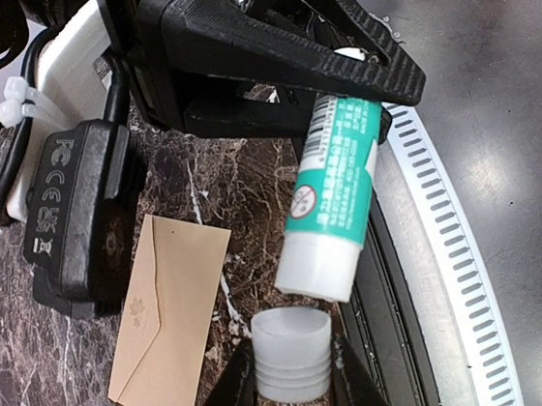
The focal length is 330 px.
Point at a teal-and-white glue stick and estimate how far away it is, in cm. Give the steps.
Position in the image: (329, 210)
Edges: (295, 190), (369, 204)
Span in the image = sqrt((369 - 295)^2 + (204 - 190)^2) = 75 px
Actual span: about 2.1 cm
Depth = focal length * actual span / span in the image = 330 * 2.1 / 75 = 9.2 cm
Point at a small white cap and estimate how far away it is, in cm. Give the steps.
Position in the image: (316, 263)
Edges: (280, 258), (355, 273)
Span in the image = sqrt((355 - 280)^2 + (273 - 258)^2) = 76 px
Actual span: about 2.0 cm
Depth = focal length * actual span / span in the image = 330 * 2.0 / 76 = 8.7 cm
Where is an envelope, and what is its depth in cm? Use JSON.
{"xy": [181, 255], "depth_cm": 31.5}
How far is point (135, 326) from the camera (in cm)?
29.9
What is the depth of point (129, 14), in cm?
8.4
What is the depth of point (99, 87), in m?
0.096
